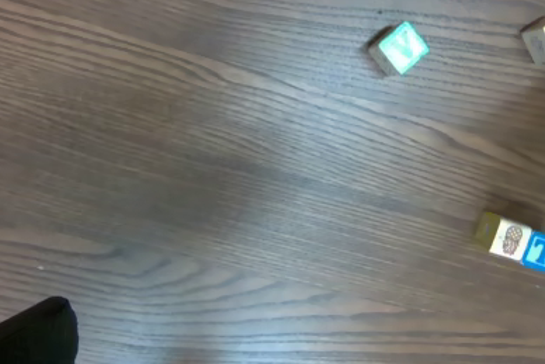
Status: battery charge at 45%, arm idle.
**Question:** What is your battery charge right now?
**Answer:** My battery charge is at 45%.

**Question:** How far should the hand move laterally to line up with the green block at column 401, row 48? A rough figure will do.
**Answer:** 69 millimetres to the right

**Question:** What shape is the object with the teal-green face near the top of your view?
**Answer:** A cube

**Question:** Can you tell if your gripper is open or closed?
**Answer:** No, only one dark fingertip shows

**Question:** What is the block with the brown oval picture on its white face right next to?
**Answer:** A block with a blue face

